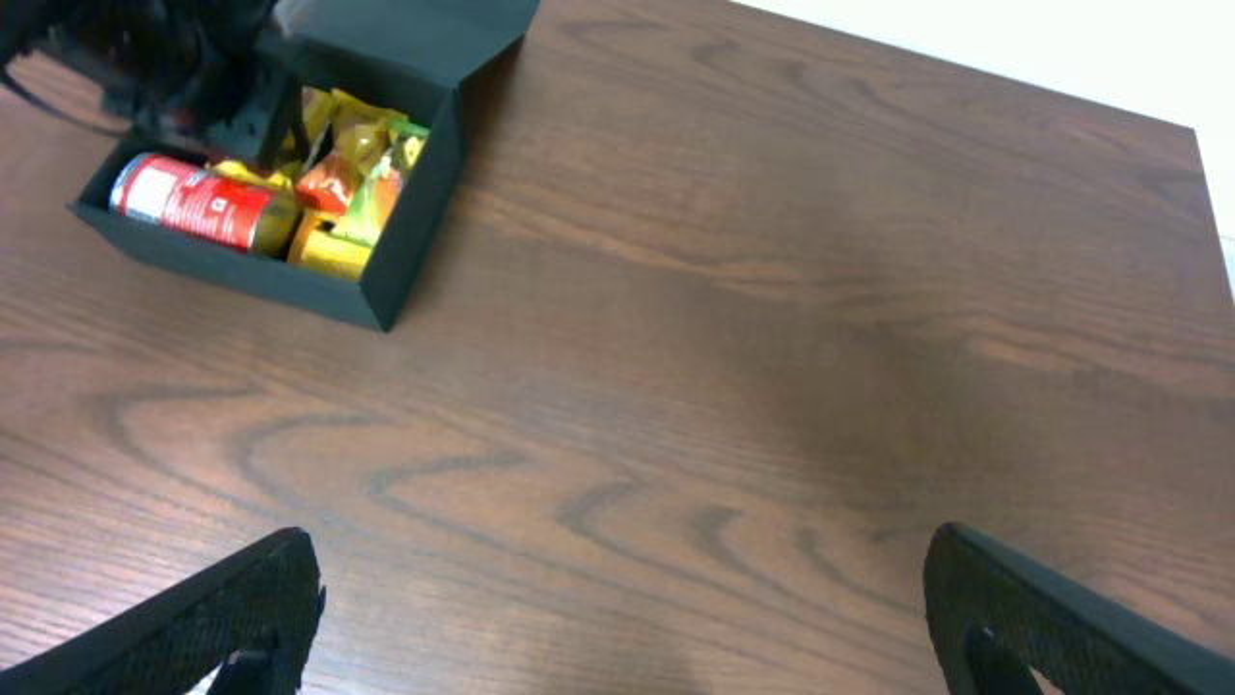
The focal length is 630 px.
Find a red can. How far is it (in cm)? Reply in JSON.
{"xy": [168, 194], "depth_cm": 42.1}
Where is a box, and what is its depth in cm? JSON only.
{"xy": [435, 41], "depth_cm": 59.3}
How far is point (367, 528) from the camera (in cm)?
42.2
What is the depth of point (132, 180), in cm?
42.1
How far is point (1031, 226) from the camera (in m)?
0.598
